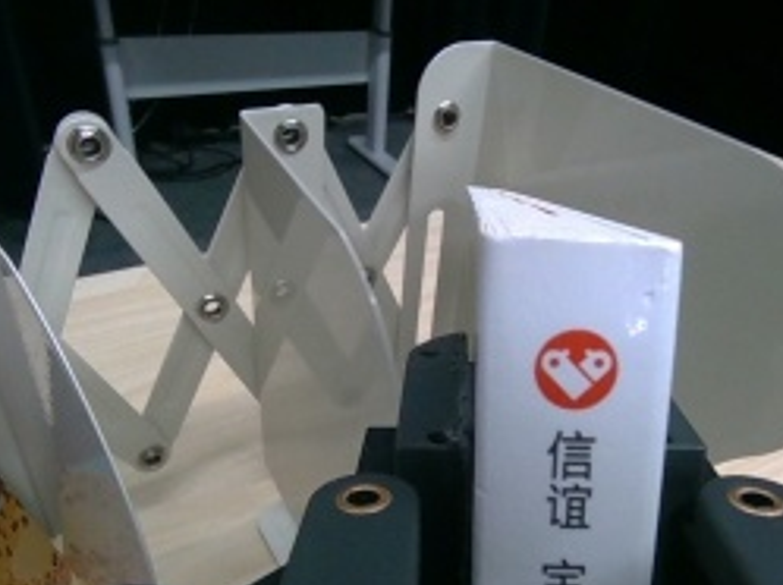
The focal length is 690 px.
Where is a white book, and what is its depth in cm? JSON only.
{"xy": [577, 272], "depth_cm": 6.3}
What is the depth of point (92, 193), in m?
0.172
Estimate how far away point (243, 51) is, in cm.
180.6
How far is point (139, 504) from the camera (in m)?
0.258
